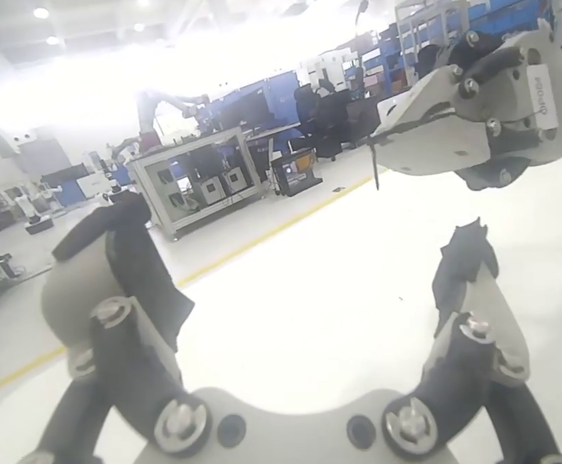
1. Estimate how far from the lens the surface at column 176, row 229 is.
3.6m
2. From the camera's point of view, which is nearer: the surface at column 57, row 206 or the surface at column 491, row 363?
the surface at column 491, row 363
3. I want to know how far the surface at column 294, row 19 is from the camera.
6.6m
